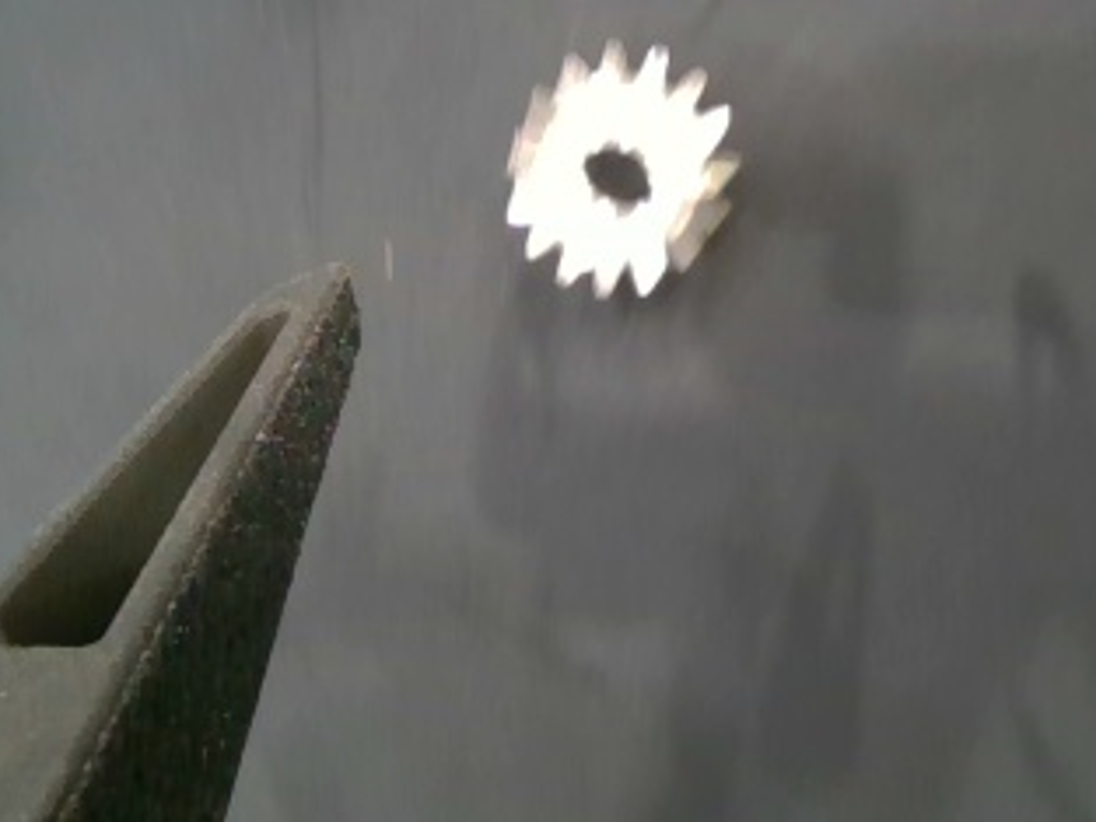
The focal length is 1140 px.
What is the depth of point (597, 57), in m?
0.234
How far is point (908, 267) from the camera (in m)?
0.234
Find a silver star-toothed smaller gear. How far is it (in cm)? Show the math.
Position in the image: (625, 173)
Endpoints: (517, 143), (718, 193)
Span in pixels = √((718 − 517)² + (193 − 143)²) = 207 px
Real span ≈ 4.0 cm
Depth = focal length × real span ÷ span in pixels = 1140 × 4.0 ÷ 207 = 22.0 cm
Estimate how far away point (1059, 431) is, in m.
0.236
